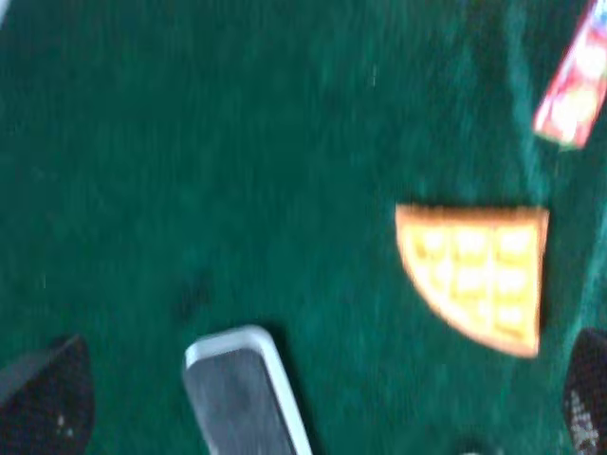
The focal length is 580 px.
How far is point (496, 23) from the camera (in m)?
0.34
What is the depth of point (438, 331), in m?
0.37
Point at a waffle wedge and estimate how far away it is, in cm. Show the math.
Position in the image: (474, 274)
Edge pixels: (411, 280), (542, 282)
Apparent size = sqrt((542 - 411)^2 + (282 - 280)^2) = 131 px
True size: about 7.6 cm
Distance = focal length * true size / apparent size = 580 * 7.6 / 131 = 33.6 cm
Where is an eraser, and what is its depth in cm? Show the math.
Position in the image: (242, 394)
Edge pixels: (194, 415), (290, 385)
Apparent size = sqrt((290 - 194)^2 + (415 - 385)^2) = 101 px
True size: about 6.5 cm
Distance = focal length * true size / apparent size = 580 * 6.5 / 101 = 37.3 cm
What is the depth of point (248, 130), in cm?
37.8
